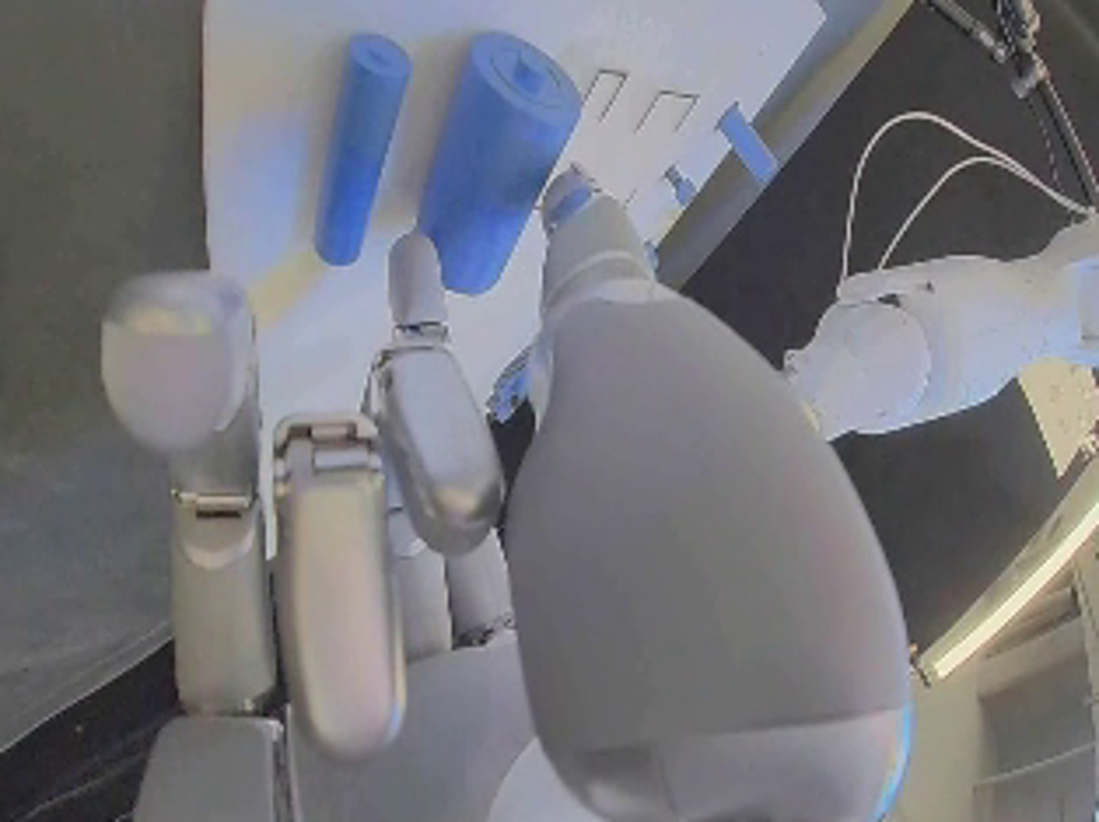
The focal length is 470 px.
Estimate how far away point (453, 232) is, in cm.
13.2
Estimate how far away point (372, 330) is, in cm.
18.5
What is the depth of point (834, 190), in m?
0.63
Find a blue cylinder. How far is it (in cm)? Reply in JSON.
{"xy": [372, 82], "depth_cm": 8.7}
